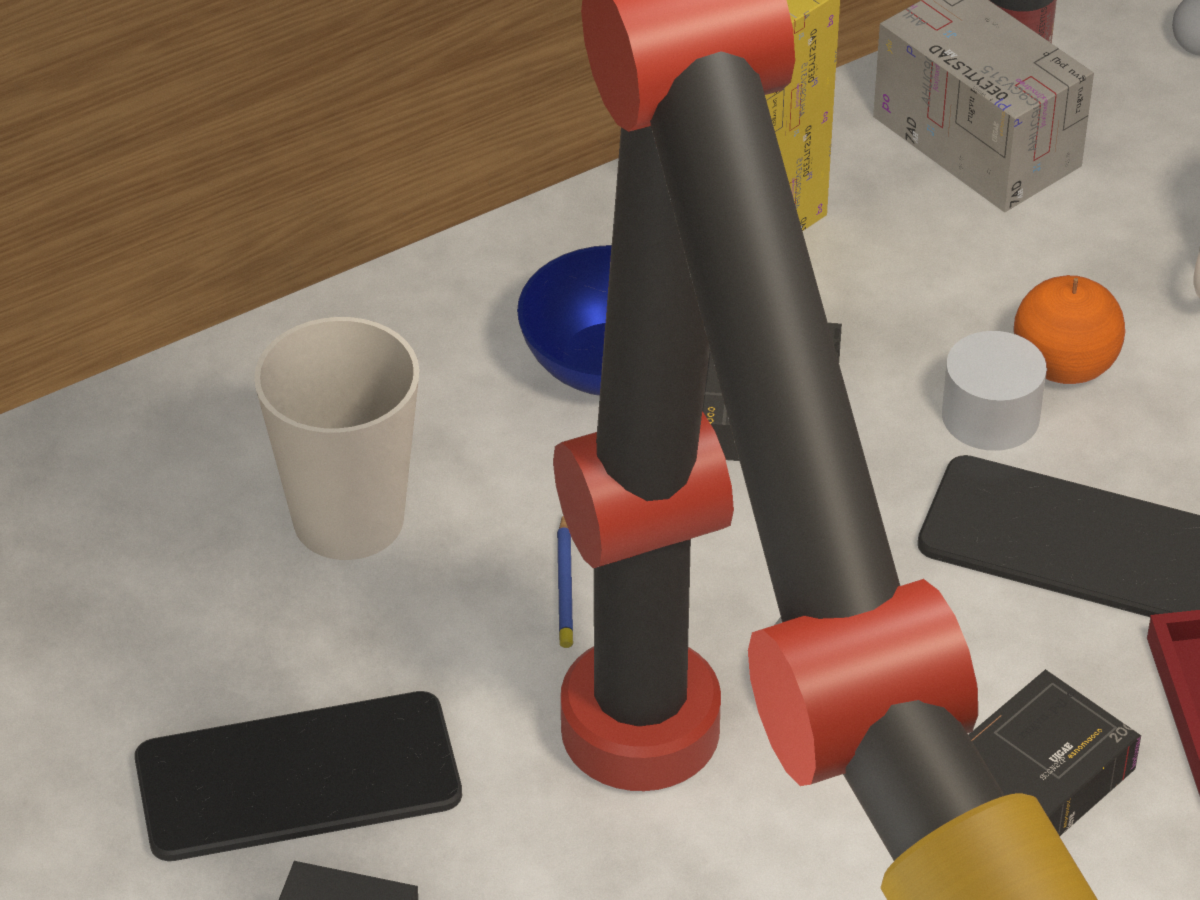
Camera distance of the phone at pixel 296,775 in meters? -> 1.75
Looking at this photo, what's the depth of the pen at pixel 565,585 in meters? -> 1.84
distance from camera to the spot at pixel 354,790 in meters? -> 1.74
What is the distance between the camera and the box at pixel 1056,749 in meters? -> 1.73
More than 3 m between the camera and the spot at pixel 639,285? -> no
What's the distance to the spot at pixel 211,786 from the camera position in meters? -> 1.74
Depth estimate for the spot at pixel 69,686, please. I need it in meters. -> 1.80
